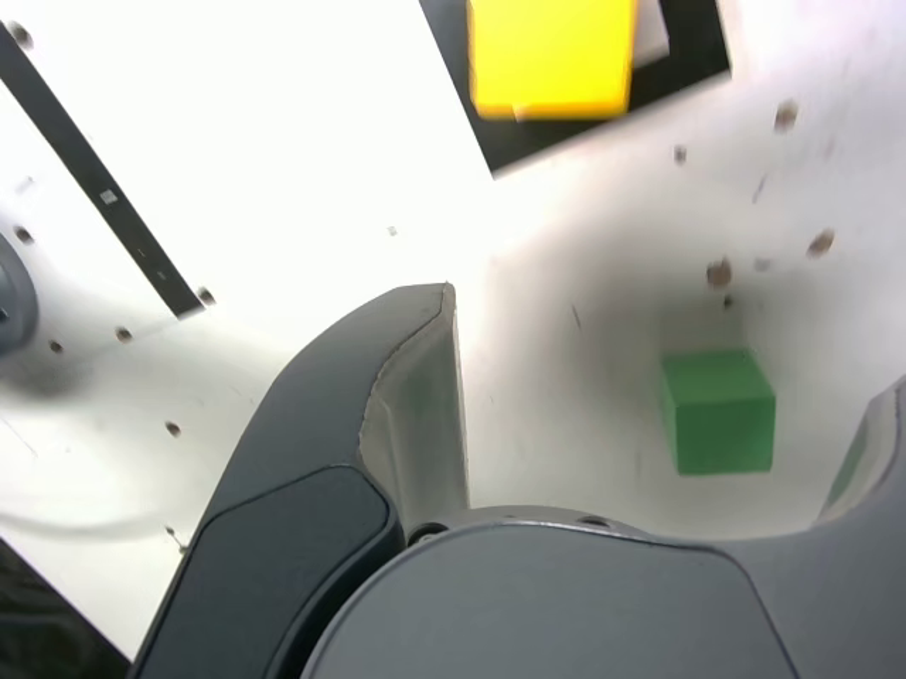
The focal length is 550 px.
Does the green cube at (717, 409) need to move down or up in the image so that it reaches the strip?
a: down b: up
b: up
To reach the green cube at (717, 409), which vertical direction in the picture must the yellow cube at (554, 55) travel?
a: down b: up
a: down
For the green cube at (717, 409) to end up horizontally centred in the image, which way sideways does it need to move?
a: right b: left
b: left
